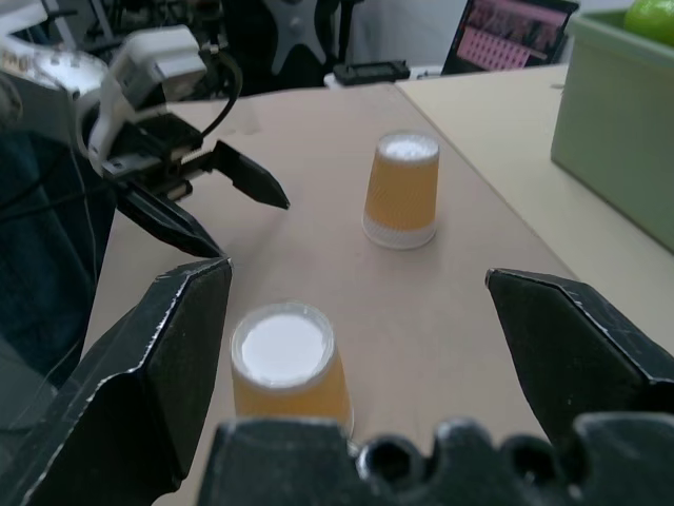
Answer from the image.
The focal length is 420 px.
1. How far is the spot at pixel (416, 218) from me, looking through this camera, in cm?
36.1 centimetres from the camera.
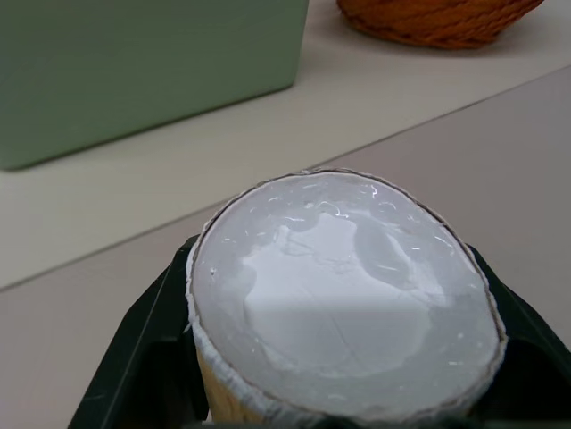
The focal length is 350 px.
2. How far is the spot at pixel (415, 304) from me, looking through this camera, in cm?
6.2 centimetres from the camera.
